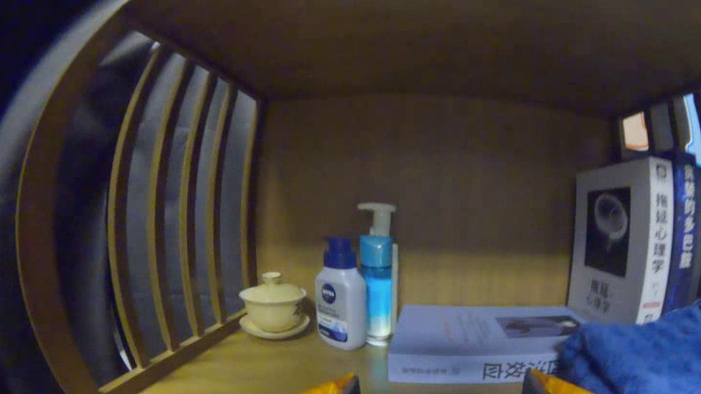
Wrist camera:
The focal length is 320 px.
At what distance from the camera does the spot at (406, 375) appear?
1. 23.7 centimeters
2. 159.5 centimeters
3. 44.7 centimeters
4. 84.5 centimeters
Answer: 1
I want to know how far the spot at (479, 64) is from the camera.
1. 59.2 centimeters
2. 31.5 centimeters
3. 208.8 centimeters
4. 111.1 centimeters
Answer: 2
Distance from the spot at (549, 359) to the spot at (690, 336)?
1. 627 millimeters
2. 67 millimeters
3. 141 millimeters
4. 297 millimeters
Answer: 3
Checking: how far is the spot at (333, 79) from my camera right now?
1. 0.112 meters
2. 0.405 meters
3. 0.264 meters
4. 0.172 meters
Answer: 2
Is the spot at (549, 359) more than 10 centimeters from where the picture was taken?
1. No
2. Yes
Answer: 2
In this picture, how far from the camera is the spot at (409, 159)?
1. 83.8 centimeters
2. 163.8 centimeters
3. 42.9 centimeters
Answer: 3
